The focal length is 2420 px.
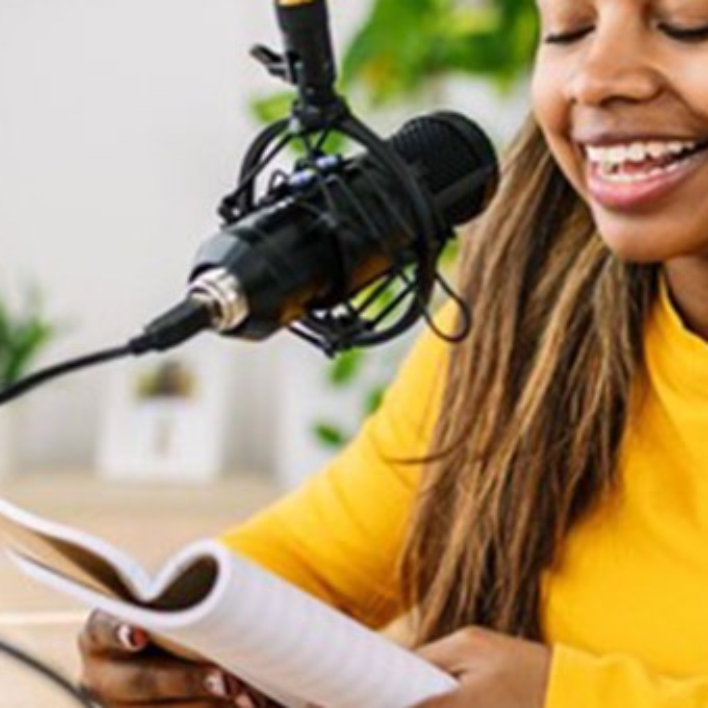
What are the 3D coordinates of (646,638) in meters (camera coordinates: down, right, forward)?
(0.17, 0.17, 1.43)

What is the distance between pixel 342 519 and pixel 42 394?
2.24m

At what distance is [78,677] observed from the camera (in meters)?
1.54

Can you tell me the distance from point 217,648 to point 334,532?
543 mm

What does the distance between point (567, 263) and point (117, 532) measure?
1.03m

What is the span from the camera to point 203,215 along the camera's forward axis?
3.88 m

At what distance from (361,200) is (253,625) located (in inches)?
7.6

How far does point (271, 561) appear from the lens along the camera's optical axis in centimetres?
163

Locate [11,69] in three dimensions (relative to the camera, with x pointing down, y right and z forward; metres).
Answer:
(-0.45, -0.54, 3.81)

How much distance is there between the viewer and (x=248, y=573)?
41.6 inches

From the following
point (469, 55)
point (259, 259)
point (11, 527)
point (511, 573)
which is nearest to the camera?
point (259, 259)

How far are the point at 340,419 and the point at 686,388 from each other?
2151mm

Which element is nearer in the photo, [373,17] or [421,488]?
[421,488]

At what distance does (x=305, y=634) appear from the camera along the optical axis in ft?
3.56

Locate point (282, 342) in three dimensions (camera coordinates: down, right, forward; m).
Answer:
(-0.02, -0.11, 3.72)

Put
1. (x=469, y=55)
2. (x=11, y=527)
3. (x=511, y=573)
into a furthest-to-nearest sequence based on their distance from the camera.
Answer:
(x=469, y=55) → (x=511, y=573) → (x=11, y=527)

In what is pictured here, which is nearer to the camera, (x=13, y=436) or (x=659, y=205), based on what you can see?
(x=659, y=205)

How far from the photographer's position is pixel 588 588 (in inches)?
58.2

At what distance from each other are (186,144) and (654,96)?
253cm

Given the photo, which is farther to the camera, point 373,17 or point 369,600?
point 373,17

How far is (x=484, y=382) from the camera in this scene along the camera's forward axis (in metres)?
1.56

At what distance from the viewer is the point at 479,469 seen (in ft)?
4.99

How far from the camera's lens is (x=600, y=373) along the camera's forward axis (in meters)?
1.51
